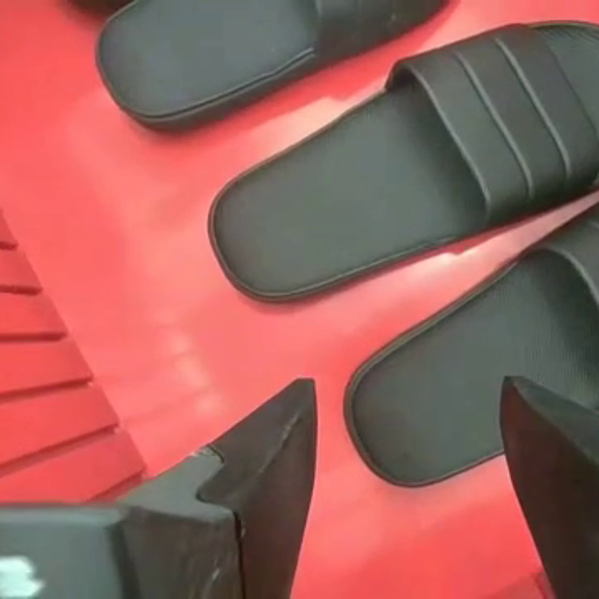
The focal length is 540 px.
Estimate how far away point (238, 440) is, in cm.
7.6
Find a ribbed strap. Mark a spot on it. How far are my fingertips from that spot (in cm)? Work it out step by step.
Where the fingertips would meet: at (413, 394), depth ≈ 10.9 cm
Ribbed strap: at (493, 80), depth ≈ 26.0 cm
Forward = object depth − fingertip depth = 26.0 − 10.9 = 15.1 cm
Right of the fingertips ≈ 5.4 cm
Down from the fingertips ≈ -12.6 cm
Distance = √(forward² + right² + down²) = √(15.1² + 5.4² + (-12.6)²) = 20.4 cm
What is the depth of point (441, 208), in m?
0.29
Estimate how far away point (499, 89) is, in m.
0.26
